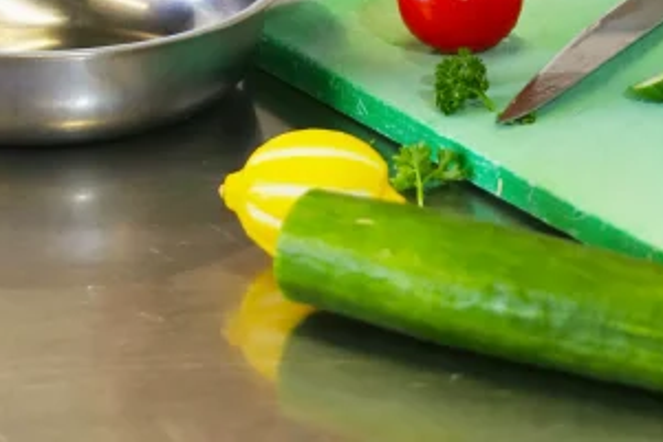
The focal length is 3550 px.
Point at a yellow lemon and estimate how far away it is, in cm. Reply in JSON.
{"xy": [300, 177], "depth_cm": 164.5}
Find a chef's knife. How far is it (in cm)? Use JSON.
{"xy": [650, 12], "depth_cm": 188.4}
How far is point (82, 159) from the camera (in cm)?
174.3
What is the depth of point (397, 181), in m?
1.696
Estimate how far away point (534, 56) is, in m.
1.852
